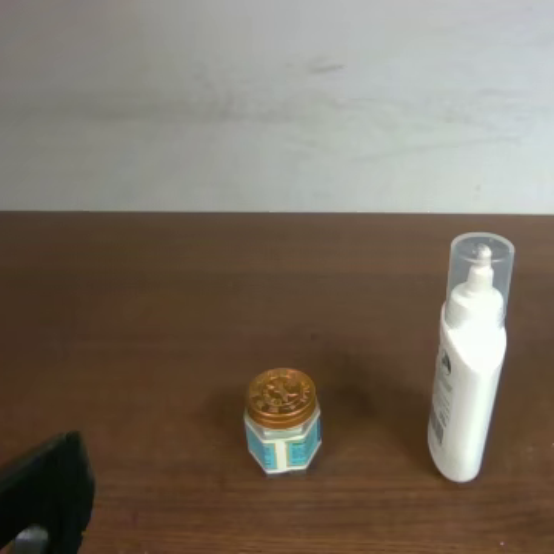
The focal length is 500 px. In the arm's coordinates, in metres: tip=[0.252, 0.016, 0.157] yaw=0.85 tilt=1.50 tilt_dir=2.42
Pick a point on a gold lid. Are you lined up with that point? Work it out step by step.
Gold lid: pixel (282, 402)
Going straight down, the gripper lands: below the picture
Offset right in the picture ≈ -0.029 m
Offset up in the picture ≈ 0.137 m
Picture right, in the arm's axes = (cos(yaw), sin(yaw)) = (cos(0.85), sin(0.85)) = (0.660, 0.751)
Picture up, in the arm's axes = (-sin(yaw), cos(yaw)) = (-0.751, 0.660)
Move = offset right × picture right + offset up × picture up = -0.029 × (0.660, 0.751) + 0.137 × (-0.751, 0.660) = (-0.122, 0.069) m
Goal = tip + move = (0.252, 0.016) + (-0.122, 0.069) = (0.130, 0.085) m
Distance to move = √((-0.122)² + 0.069²) = 0.140 m
Lined up (within 0.02 m)? 0.140 ≥ 0.02, so no
